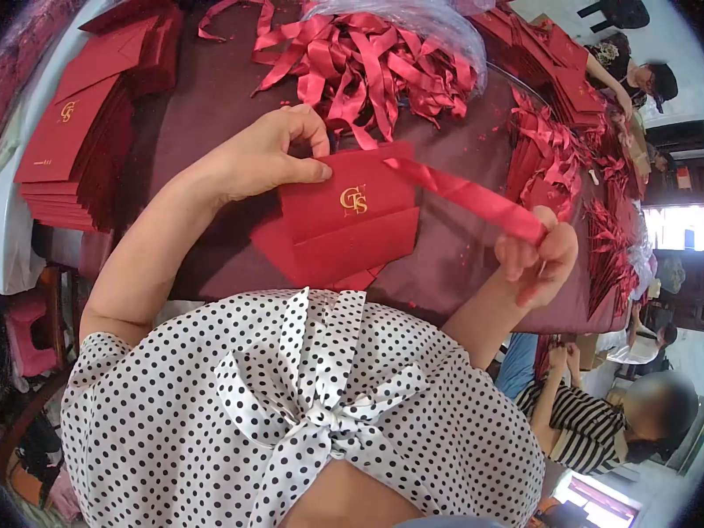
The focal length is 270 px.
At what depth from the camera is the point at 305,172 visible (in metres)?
0.197

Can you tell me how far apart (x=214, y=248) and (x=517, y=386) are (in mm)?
992

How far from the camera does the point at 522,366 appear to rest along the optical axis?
30.11 inches

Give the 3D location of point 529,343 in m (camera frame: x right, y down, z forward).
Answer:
(0.627, 0.282, 0.774)

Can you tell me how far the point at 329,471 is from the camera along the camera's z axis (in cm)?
12.3

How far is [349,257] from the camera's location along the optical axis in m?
0.287

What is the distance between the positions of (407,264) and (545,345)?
0.803m

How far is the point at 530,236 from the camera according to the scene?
14.3 cm

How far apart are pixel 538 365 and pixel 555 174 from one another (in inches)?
29.01

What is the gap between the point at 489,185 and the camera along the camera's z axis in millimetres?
363

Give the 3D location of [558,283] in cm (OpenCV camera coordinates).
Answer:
(17.3, 1.6, 17.8)

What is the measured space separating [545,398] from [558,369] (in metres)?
0.109

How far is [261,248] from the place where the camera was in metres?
0.269

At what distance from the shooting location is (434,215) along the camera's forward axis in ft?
1.133

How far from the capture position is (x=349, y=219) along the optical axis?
0.266m

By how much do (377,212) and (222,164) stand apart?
15.9 centimetres

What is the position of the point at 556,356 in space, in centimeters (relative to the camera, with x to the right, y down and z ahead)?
(67.5, 30.5, 66.1)
